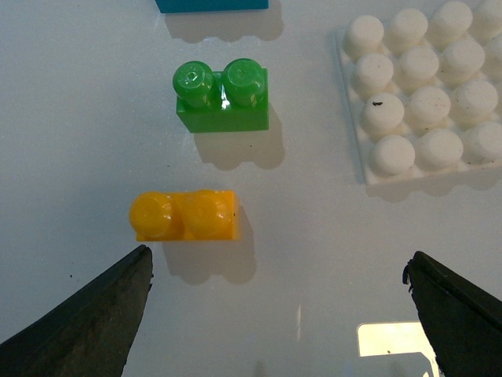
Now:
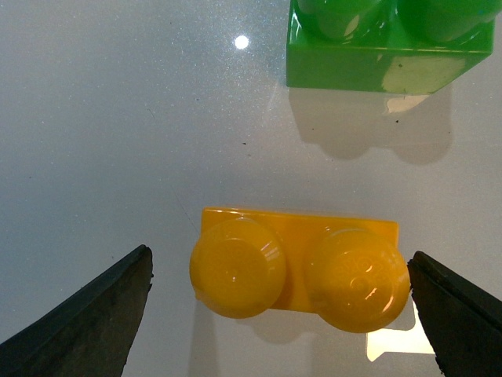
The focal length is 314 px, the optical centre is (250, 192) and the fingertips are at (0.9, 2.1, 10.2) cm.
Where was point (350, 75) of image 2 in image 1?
[217, 124]
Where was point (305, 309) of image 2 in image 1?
[191, 239]
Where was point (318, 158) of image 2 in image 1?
[213, 170]
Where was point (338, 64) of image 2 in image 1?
[206, 119]
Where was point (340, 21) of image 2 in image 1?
[196, 99]
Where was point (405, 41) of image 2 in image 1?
[230, 106]
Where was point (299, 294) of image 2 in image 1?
[186, 231]
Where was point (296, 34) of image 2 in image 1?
[179, 107]
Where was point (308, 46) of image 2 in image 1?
[186, 112]
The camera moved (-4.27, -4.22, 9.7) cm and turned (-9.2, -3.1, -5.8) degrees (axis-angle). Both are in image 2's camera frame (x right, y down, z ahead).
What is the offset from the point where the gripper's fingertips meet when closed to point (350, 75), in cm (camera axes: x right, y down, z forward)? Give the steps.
Match in image 1: (217, 124)
Lens distortion: small
With the camera's turn undone = (217, 124) rotated by (9.2, 3.1, 5.8) degrees = (243, 67)
Disparity in x = 243 - 350 = -107 px
Pixels from centre = 243 - 250 = -7 px
Depth = (focal length * move right - pixels from centre * move ahead) / disparity = (314 * (-4.27) - (-7) * 9.7) / (-107) = (-1340.78 - (-67.9)) / (-107) = -1272.88 / (-107) = 11.9 cm
Right of the camera = (x - centre x) * depth / focal length = (350 - 250) * 11.9 / 314 = 3.8 cm
Down from the camera = (y - centre y) * depth / focal length = (75 - 192) * 11.9 / 314 = -4.4 cm
From the fingertips = (right, down, depth) - fingertips = (3.8, -4.4, 11.9) - (0.9, 2.1, 10.2) = (2.9, -6.5, 1.7) cm
Would the fingertips close on that exact spot? no
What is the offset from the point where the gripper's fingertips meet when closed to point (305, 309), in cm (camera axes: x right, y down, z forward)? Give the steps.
Match in image 1: (191, 239)
Lens distortion: small
With the camera's turn undone = (191, 239) rotated by (9.2, 3.1, 5.8) degrees = (207, 183)
Disparity in y = 183 - 309 = -126 px
Pixels from centre = 183 - 192 = -9 px
Depth = (focal length * move down - pixels from centre * move ahead) / disparity = (314 * (-4.22) - (-9) * 9.7) / (-126) = (-1325.08 - (-87.3)) / (-126) = -1237.78 / (-126) = 9.8 cm
Right of the camera = (x - centre x) * depth / focal length = (305 - 250) * 9.8 / 314 = 1.7 cm
Down from the camera = (y - centre y) * depth / focal length = (309 - 192) * 9.8 / 314 = 3.7 cm
From the fingertips = (right, down, depth) - fingertips = (1.7, 3.7, 9.8) - (0.9, 2.1, 10.2) = (0.8, 1.6, -0.4) cm
Would the fingertips close on that exact spot? maybe
